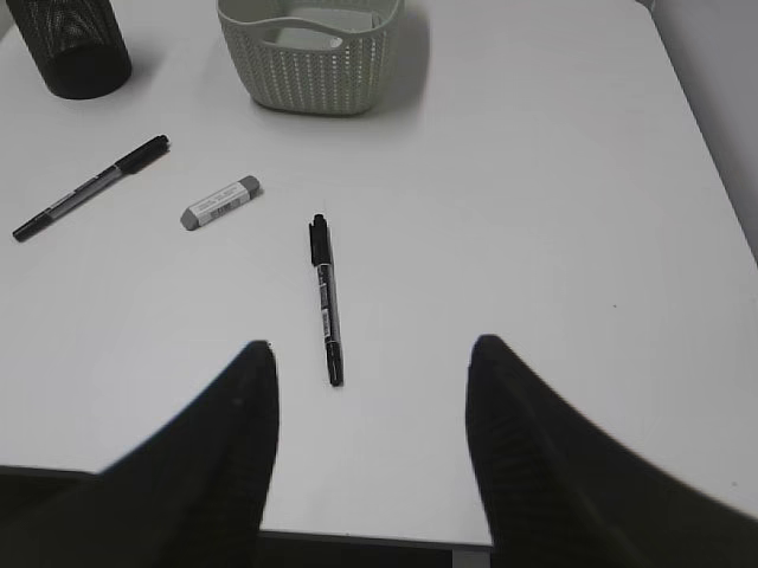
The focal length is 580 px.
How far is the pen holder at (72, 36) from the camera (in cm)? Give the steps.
Physical size ≈ 7.6 cm
Edges: (32, 55), (118, 26)
Apparent size = √((118 − 32)² + (55 − 26)²) = 91 px
Depth = focal length × physical size ÷ apparent size = 580 × 7.6 ÷ 91 = 48.4 cm
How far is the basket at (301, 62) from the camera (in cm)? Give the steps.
Physical size ≈ 13.6 cm
Edges: (232, 57), (394, 57)
Apparent size = 394 − 232 = 162 px
Depth = focal length × physical size ÷ apparent size = 580 × 13.6 ÷ 162 = 48.7 cm
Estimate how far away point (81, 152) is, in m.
0.49
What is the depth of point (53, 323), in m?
0.39
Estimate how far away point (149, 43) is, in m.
0.59
